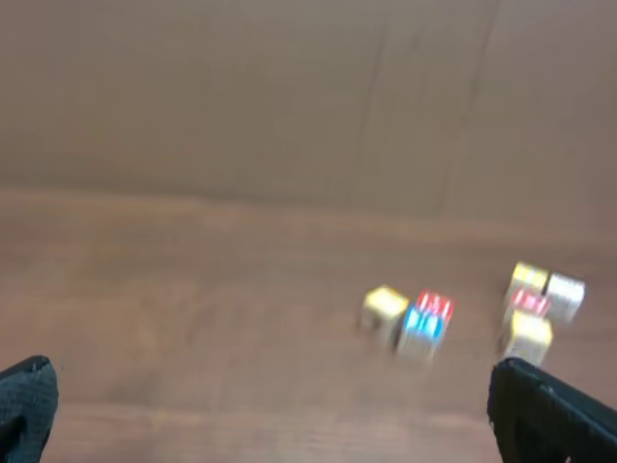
Which has the larger depth value, the point at (x=445, y=48) or the point at (x=453, y=389)?
the point at (x=445, y=48)

In terms of distance to the camera, which is greater: the point at (x=295, y=263) or the point at (x=356, y=165)?
the point at (x=356, y=165)

What distance separates the point at (x=196, y=45) from the camera?
52.9 cm

Is the camera more than 22 cm away from the point at (x=40, y=35)?
yes

If I'm looking through this camera, how far away is the point at (x=124, y=23)?
51.0 cm

